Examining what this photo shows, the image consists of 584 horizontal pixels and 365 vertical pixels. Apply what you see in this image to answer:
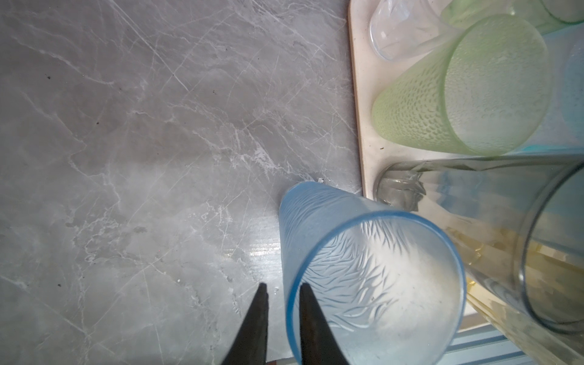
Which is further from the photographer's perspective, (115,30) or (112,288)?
(112,288)

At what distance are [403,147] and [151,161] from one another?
0.869 feet

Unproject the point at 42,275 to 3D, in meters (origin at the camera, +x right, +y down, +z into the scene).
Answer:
(-0.242, 0.091, 0.204)

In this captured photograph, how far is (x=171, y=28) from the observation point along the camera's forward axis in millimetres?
190

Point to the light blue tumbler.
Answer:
[318, 209]

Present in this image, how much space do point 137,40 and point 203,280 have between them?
230mm

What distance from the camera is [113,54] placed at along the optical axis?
0.615 ft

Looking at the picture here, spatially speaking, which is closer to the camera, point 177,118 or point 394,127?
point 394,127

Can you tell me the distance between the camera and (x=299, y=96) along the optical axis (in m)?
0.210

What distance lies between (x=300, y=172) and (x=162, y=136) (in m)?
0.142

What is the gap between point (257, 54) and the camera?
201 millimetres

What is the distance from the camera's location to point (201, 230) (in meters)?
0.216

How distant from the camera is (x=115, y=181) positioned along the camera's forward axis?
0.659 ft

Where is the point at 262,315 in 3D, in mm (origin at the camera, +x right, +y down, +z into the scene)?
(-8, 46, 73)

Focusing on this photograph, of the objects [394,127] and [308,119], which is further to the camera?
[308,119]

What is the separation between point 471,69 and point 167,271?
0.969ft

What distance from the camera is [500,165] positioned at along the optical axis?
11.4 centimetres

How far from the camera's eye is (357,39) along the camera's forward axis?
203mm
